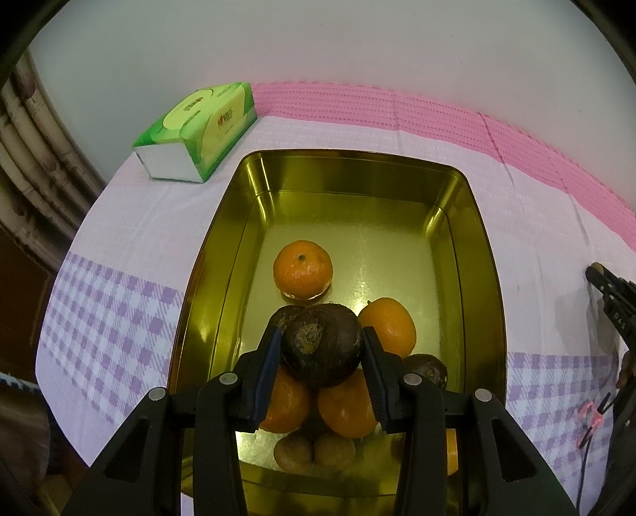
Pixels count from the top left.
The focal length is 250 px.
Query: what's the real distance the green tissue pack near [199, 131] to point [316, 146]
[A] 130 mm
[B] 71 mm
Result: A
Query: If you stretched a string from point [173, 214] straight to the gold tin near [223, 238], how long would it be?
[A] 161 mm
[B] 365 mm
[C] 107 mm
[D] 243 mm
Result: C
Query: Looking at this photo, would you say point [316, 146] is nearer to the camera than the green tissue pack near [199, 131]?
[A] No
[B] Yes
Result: A
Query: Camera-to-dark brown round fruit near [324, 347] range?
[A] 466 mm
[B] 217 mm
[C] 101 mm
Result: C
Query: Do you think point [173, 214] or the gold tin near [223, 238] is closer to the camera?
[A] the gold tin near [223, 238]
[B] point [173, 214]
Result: A
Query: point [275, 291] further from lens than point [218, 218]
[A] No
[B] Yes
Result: B
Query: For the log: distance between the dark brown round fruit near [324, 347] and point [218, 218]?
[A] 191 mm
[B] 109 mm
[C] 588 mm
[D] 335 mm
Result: B
